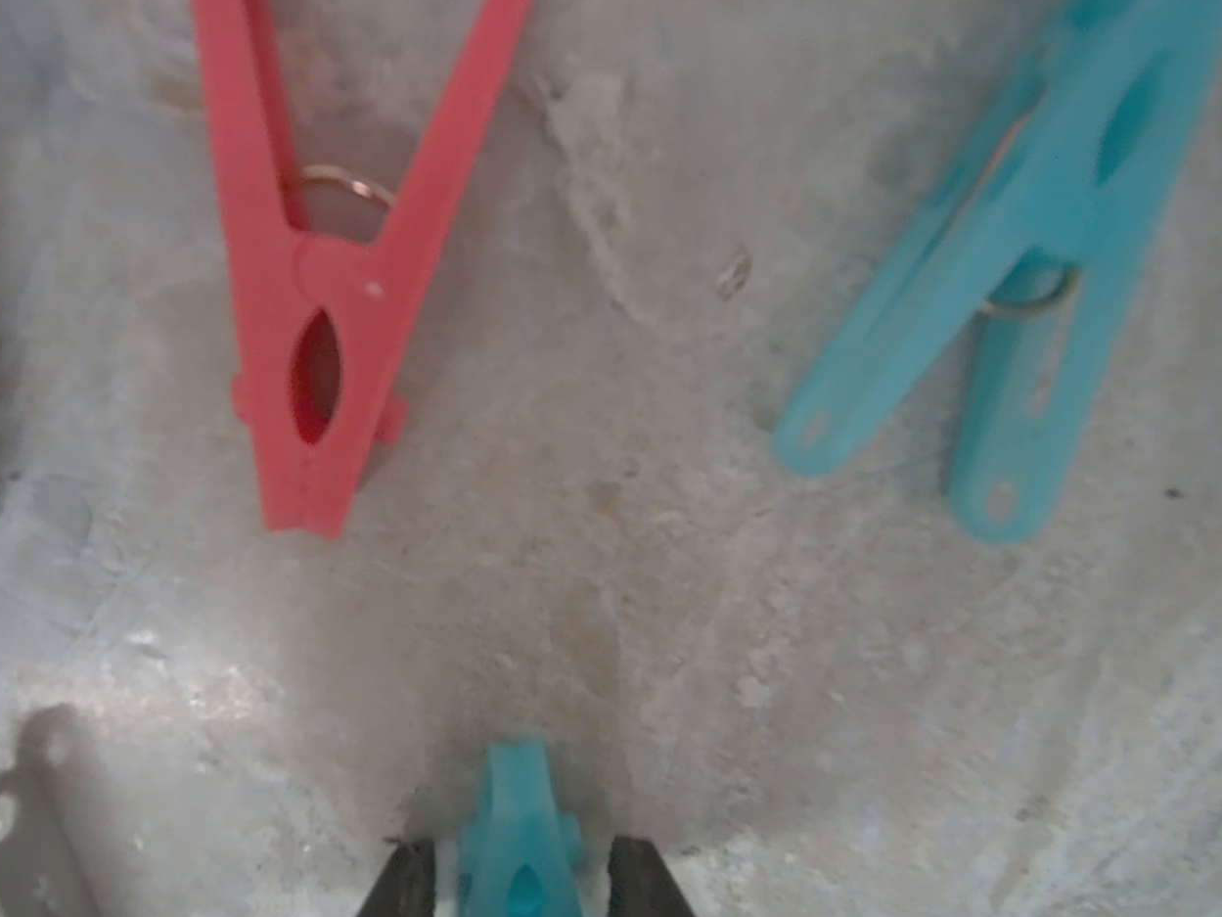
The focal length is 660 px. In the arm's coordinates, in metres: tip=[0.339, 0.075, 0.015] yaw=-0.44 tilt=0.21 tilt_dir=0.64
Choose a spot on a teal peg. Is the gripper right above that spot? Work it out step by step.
Teal peg: pixel (526, 896)
Going straight down, the gripper lands at: (525, 869)
Error right in the image ≈ 0.000 m
Error up in the image ≈ 0.005 m (as if seen from straight overhead; perspective puts the point's pixel below the landing spot)
Image right, in the arm's axes = (cos(yaw), sin(yaw)) = (cos(-0.44), sin(-0.44)) = (0.905, -0.426)
Image up, in the arm's axes = (-sin(yaw), cos(yaw)) = (0.426, 0.905)
Move = error right · image right + error up · image up = 0.000 · (0.905, -0.426) + 0.005 · (0.426, 0.905) = (0.002, 0.005) m
Goal = tip + move = (0.339, 0.075) + (0.002, 0.005) = (0.341, 0.080) m
Distance to move = √(0.002² + 0.005²) = 0.005 m
Lined up (within 0.02 m)? 0.005 < 0.02, so yes
